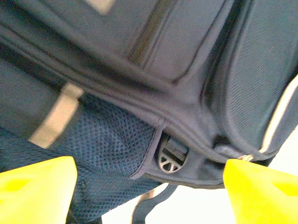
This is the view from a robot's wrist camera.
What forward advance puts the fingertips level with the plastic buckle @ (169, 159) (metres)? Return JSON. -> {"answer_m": 0.060}
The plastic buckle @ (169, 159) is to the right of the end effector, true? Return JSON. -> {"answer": true}
